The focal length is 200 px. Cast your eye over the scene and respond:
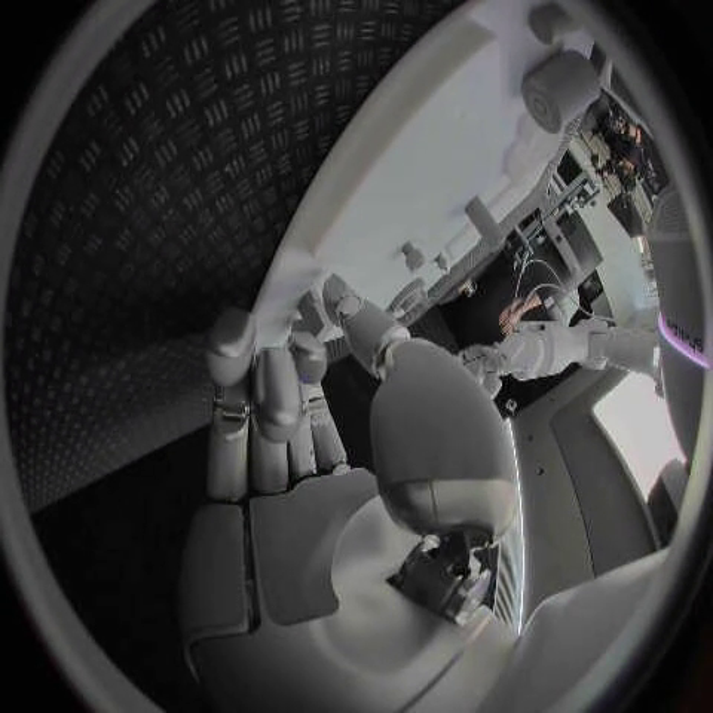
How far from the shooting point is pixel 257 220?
69 millimetres

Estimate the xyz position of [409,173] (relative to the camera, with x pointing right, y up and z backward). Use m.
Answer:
(0.024, 0.061, -0.068)

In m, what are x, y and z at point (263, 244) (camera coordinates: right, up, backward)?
(-0.039, 0.041, -0.081)

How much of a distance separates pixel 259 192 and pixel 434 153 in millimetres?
72

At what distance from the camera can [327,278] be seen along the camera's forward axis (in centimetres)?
12.5

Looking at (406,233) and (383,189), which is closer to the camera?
(383,189)

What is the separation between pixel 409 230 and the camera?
11.1 centimetres

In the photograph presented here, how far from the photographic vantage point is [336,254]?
89mm

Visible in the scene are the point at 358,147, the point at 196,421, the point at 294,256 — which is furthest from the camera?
the point at 196,421

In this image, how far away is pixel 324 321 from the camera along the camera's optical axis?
121mm

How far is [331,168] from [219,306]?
0.253ft

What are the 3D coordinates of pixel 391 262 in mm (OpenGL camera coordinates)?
(29, 53, -134)

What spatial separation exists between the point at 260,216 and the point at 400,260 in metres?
0.10

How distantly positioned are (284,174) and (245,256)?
1.35 inches

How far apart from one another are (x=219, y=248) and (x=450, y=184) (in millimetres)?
121

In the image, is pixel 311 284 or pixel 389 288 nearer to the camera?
pixel 311 284

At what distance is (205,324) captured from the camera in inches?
3.65

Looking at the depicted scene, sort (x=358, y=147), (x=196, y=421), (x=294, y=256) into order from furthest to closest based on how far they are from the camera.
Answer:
1. (x=196, y=421)
2. (x=294, y=256)
3. (x=358, y=147)

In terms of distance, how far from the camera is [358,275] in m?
0.15

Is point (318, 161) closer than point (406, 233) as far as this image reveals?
Yes

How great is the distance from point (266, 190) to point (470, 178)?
0.12 meters

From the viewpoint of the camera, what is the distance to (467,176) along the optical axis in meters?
0.09

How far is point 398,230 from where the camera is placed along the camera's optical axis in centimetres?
10.5
